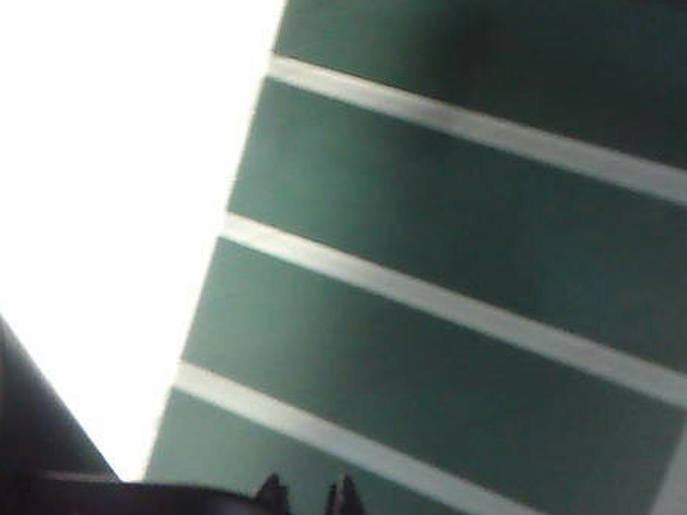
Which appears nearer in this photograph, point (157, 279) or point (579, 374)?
point (579, 374)

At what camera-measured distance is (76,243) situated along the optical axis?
34.0 cm

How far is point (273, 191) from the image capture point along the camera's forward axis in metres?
0.326

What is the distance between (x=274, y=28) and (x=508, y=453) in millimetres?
218

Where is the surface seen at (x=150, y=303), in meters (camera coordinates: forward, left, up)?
(0.340, 0.093, -0.022)

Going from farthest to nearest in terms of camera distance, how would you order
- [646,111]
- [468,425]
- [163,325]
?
[163,325] → [468,425] → [646,111]

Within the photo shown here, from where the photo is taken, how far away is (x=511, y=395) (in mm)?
302

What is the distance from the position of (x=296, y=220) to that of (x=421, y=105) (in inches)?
3.07

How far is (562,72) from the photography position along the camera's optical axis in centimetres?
28.3

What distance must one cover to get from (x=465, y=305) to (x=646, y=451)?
0.318ft

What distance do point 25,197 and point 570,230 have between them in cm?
23.6

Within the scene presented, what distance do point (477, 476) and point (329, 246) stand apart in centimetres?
12.2

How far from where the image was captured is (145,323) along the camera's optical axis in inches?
13.44

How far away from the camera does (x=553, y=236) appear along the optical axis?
292mm

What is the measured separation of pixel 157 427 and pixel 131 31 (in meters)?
0.190

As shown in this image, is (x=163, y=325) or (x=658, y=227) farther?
(x=163, y=325)

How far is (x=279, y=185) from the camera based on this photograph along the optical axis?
0.325 metres

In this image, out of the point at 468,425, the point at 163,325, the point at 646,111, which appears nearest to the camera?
the point at 646,111

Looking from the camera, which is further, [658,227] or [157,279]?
[157,279]

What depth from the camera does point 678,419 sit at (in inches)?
11.27

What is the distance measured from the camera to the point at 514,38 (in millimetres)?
287

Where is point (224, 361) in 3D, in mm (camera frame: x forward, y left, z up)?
(339, 57, -50)

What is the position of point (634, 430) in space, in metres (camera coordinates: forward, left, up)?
(0.290, -0.123, -0.073)
